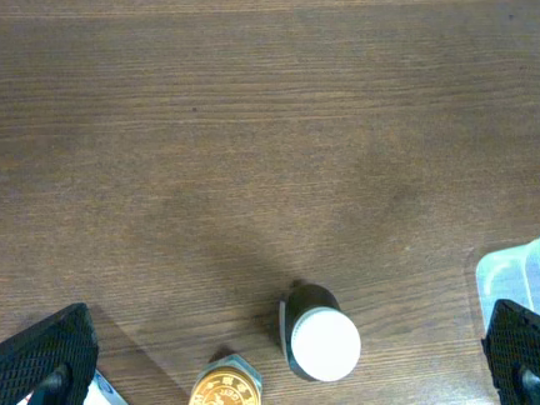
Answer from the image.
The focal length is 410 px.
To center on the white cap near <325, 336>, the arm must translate right.
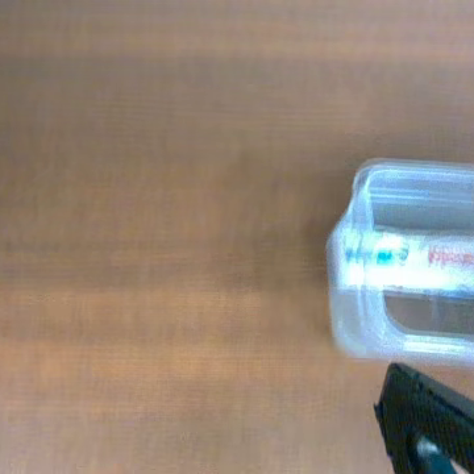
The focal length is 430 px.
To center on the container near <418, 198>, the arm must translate right.
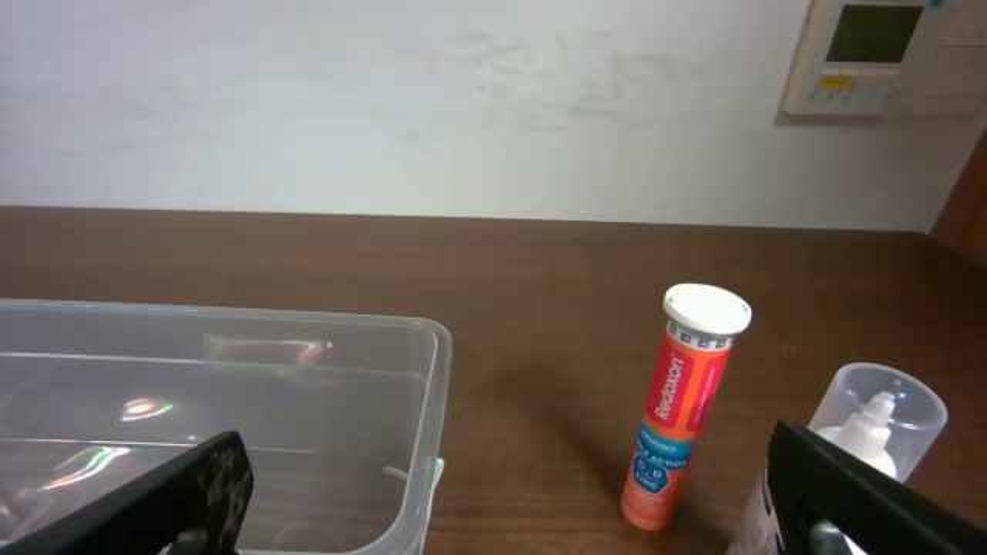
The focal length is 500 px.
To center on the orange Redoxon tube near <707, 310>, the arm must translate right.
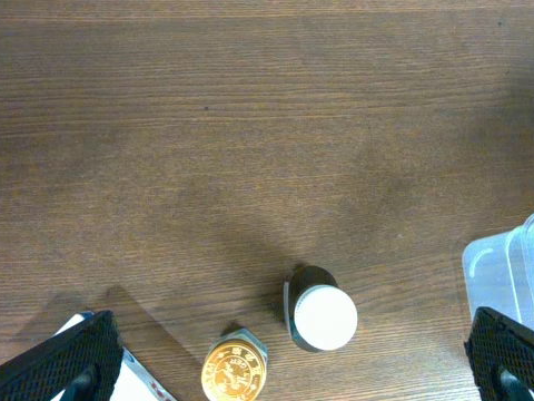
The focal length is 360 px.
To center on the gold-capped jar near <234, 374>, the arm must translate left.
